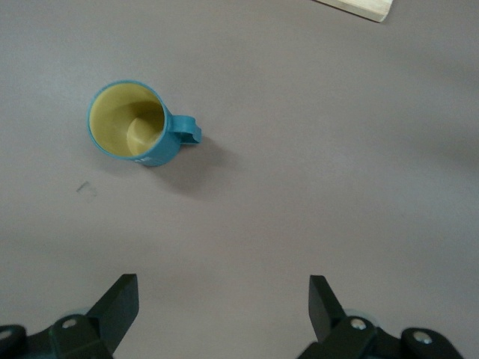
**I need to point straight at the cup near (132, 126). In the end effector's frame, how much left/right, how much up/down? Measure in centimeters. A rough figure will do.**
The sideways and vertical offset from the gripper's axis to the cup near (132, 126) is 14 centimeters left and 12 centimeters up.

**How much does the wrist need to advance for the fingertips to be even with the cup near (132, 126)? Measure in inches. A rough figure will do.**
Projected onto the approach axis, the distance from the fingertips to the cup near (132, 126) comes to 9 inches.

